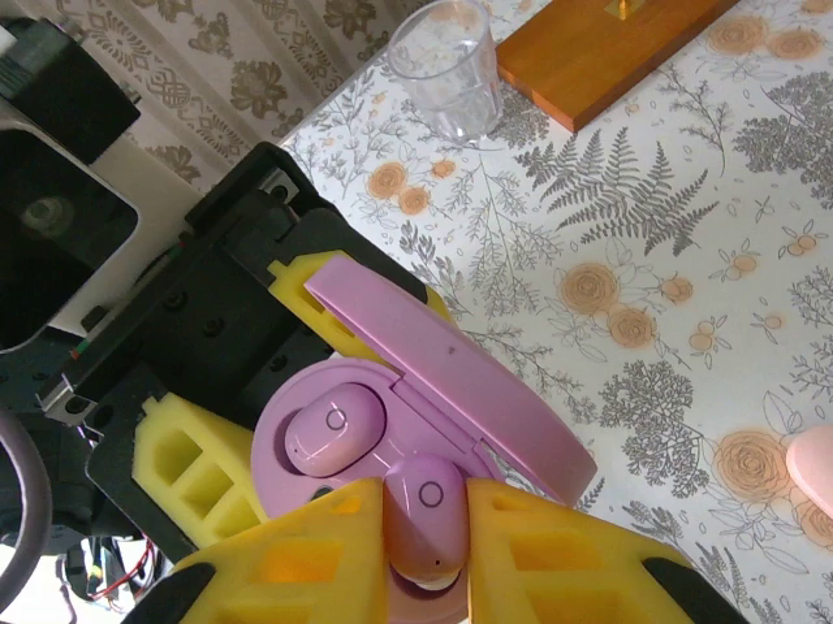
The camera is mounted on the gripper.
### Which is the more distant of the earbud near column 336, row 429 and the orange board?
the orange board

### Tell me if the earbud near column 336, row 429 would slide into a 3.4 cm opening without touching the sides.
yes

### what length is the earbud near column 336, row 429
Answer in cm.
approximately 2.2 cm

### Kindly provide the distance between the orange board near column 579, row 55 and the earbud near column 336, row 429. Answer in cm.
approximately 42.8 cm

